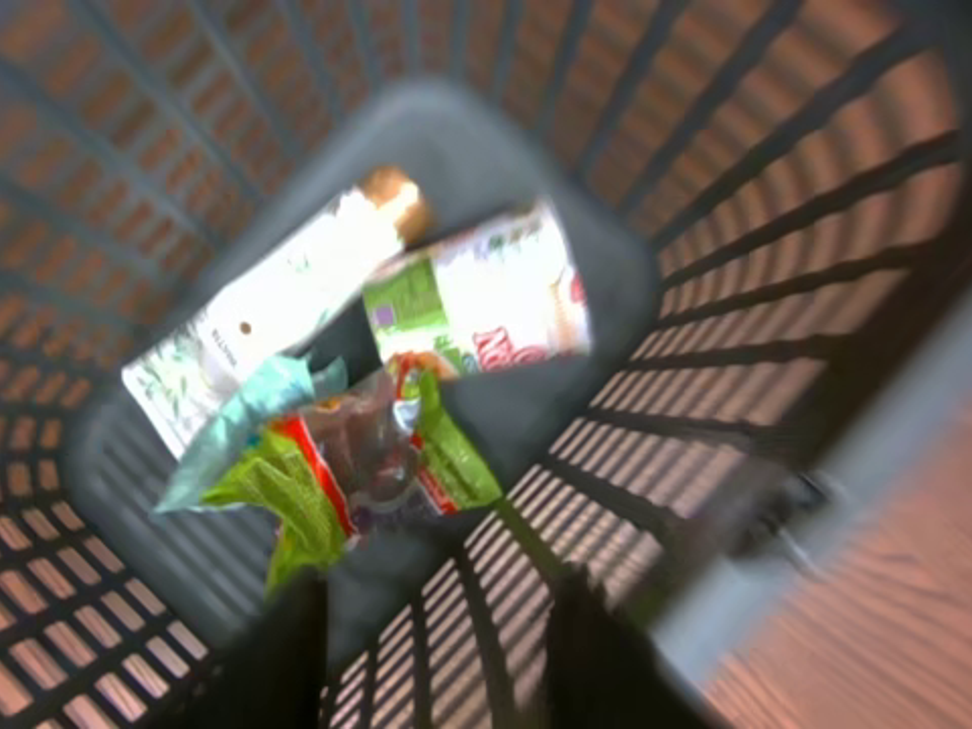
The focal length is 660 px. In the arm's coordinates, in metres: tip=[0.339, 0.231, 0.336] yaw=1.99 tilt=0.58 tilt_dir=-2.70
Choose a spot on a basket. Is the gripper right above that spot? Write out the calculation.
Basket: pixel (53, 154)
Spot straight below the gripper: (432, 484)
Error right in the image: about -0.154 m
Error up in the image: about 0.138 m
Image right, in the arm's axes = (cos(yaw), sin(yaw)) = (cos(1.99), sin(1.99)) = (-0.407, 0.913)
Image up, in the arm's axes = (-sin(yaw), cos(yaw)) = (-0.913, -0.407)
Move = error right * image right + error up * image up = -0.154 * (-0.407, 0.913) + 0.138 * (-0.913, -0.407) = (-0.063, -0.197) m
Goal = tip + move = (0.339, 0.231) + (-0.063, -0.197) = (0.276, 0.034) m
Length of the move = sqrt((-0.063)^2 + (-0.197)^2) = 0.207 m
Lined up (within 0.02 m)? 0.207 >= 0.02, so no
